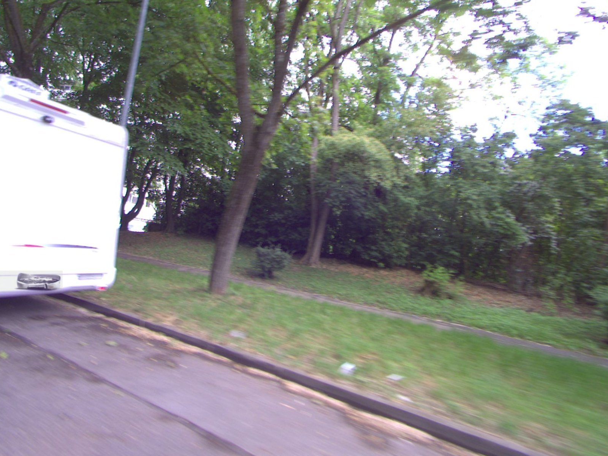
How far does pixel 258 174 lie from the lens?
23.5 ft

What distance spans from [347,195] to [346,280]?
298 centimetres

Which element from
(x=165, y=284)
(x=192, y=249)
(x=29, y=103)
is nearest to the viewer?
(x=29, y=103)

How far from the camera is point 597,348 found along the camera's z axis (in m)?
8.65

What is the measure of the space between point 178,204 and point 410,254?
14074 mm

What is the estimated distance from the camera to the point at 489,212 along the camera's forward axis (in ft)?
49.1

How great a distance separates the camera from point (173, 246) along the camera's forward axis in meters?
18.6

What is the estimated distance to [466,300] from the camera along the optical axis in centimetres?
1170

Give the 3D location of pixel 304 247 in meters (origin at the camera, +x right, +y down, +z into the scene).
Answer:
(-0.01, 0.88, 17.48)

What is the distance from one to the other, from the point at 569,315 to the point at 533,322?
1.95m

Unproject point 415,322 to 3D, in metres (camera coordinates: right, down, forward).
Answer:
(2.68, 2.19, 9.02)

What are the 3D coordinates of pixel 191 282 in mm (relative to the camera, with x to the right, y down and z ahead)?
(-2601, 1197, 8544)

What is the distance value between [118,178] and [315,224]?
35.7ft

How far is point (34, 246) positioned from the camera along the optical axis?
4593mm

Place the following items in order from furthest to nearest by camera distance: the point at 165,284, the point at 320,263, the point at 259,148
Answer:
the point at 320,263, the point at 165,284, the point at 259,148

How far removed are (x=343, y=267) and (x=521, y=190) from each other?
6.95 m

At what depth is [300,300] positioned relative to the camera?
8977 mm

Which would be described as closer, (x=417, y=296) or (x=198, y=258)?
(x=417, y=296)

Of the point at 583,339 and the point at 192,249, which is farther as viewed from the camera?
the point at 192,249

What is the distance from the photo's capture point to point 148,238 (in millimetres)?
20218

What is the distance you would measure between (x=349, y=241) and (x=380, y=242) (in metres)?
1.57

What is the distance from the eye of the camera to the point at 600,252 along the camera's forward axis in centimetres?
1260

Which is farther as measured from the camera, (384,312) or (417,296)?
(417,296)
